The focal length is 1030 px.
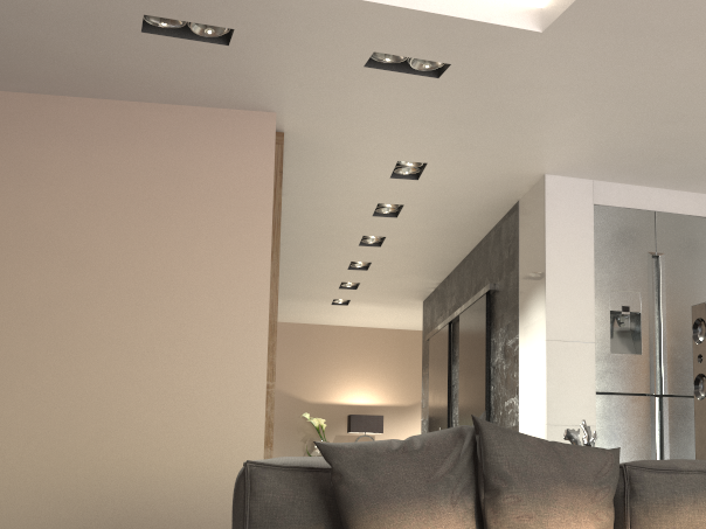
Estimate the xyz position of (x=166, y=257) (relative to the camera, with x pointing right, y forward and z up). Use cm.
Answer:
(-91, 525, 3)

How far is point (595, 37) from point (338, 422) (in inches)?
342

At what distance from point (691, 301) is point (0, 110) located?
4.11m

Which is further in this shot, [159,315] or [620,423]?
[620,423]

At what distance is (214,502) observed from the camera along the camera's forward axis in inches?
198

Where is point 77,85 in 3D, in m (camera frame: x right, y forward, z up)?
(-1.31, 5.23, 0.85)

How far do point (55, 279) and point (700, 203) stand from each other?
3.94 meters

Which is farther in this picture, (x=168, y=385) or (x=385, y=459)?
(x=168, y=385)

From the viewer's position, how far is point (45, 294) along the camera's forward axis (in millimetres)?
5163

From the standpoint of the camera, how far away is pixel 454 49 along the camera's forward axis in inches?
179

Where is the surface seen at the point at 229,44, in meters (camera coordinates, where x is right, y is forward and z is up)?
(-0.52, 4.65, 0.95)

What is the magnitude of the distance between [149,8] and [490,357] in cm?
403

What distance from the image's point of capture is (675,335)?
6.28 meters

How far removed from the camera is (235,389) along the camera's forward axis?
5147 mm

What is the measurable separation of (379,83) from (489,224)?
2.77 metres

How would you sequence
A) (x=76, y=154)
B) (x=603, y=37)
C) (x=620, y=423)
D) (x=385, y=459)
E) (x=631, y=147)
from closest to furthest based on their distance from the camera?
(x=385, y=459) < (x=603, y=37) < (x=76, y=154) < (x=631, y=147) < (x=620, y=423)

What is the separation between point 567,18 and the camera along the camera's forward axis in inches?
165

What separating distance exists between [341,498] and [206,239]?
2835mm

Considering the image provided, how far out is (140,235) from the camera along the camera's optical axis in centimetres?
526

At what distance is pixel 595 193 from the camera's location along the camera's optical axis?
634cm

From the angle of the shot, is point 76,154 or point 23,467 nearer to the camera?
point 23,467

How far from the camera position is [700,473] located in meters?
2.89

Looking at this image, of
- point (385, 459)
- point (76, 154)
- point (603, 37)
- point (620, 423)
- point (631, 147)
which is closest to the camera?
point (385, 459)
